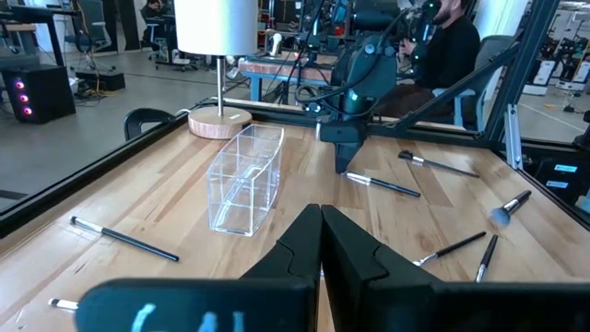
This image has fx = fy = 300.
- How far is it from the fingertips to the dark handle at pixel column 441, row 253, in centimeters?
= 30.2
